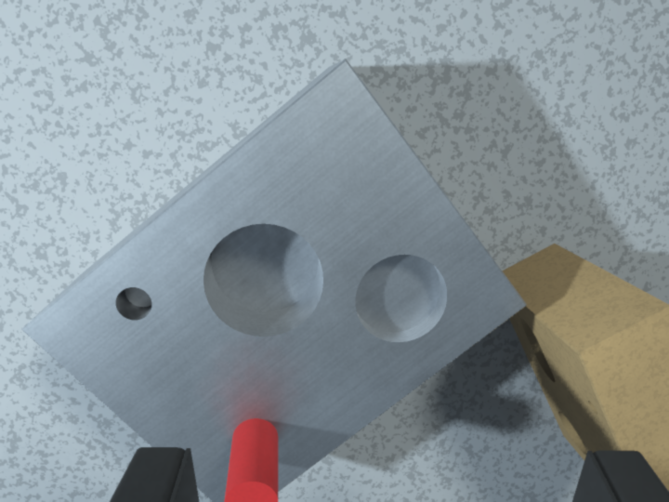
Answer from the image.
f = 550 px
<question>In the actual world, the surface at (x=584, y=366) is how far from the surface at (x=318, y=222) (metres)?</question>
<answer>about 0.081 m</answer>
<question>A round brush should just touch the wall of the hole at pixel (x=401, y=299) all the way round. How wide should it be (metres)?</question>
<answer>about 0.026 m</answer>
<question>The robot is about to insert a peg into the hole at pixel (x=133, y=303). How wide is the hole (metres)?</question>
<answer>about 0.009 m</answer>
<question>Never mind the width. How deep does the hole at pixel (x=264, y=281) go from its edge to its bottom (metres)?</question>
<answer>about 0.018 m</answer>
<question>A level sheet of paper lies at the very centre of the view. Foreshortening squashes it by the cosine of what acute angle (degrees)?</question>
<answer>about 17°</answer>
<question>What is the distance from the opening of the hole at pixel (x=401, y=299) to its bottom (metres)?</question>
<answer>about 0.007 m</answer>
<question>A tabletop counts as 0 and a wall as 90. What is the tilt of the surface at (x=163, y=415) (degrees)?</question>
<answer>about 0°</answer>
